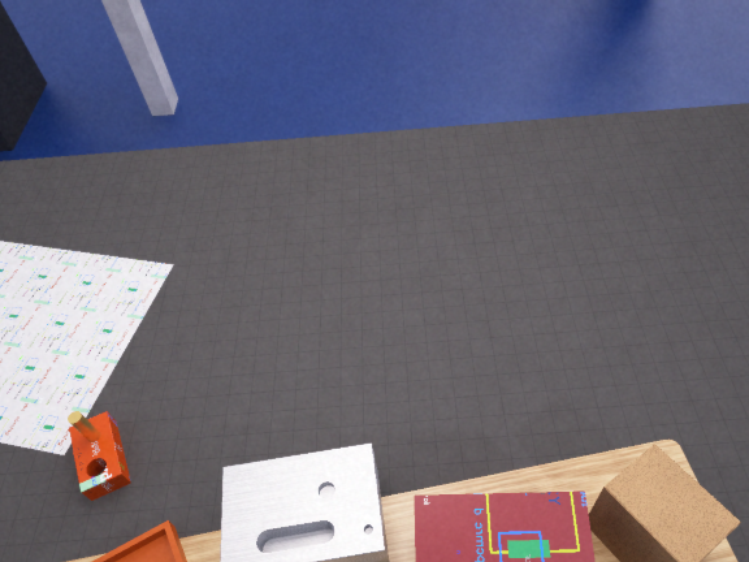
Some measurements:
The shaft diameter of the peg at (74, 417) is 1 cm.
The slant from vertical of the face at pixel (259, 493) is 90 degrees.
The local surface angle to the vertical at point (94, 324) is 90 degrees.
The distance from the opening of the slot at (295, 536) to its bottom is 2 cm.
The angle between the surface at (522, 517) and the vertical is 80 degrees.
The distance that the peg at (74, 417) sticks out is 3 cm.
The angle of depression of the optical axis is 50 degrees.
